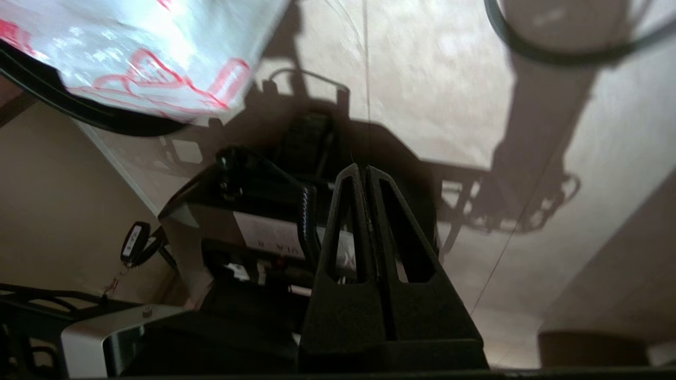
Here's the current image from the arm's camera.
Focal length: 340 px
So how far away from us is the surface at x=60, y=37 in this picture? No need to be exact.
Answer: Approximately 21 centimetres.
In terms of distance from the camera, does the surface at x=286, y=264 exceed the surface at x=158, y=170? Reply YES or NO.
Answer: NO.
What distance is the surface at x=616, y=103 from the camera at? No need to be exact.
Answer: Around 46 centimetres.
